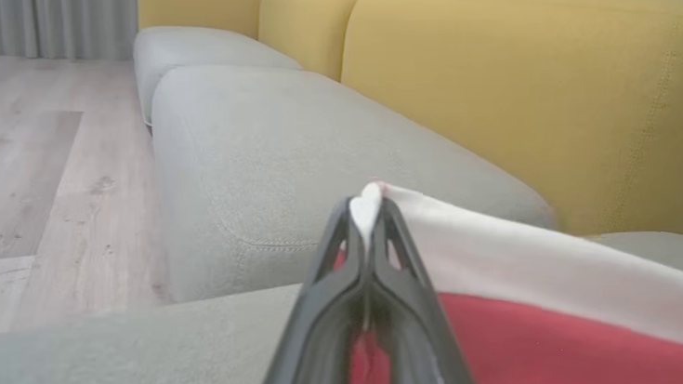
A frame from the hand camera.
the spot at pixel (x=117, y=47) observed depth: 321.6 cm
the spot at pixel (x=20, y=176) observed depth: 136.8 cm
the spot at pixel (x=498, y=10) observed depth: 91.0 cm
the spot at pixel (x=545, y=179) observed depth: 79.5 cm
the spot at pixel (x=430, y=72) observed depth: 111.1 cm
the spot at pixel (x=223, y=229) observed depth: 55.9 cm
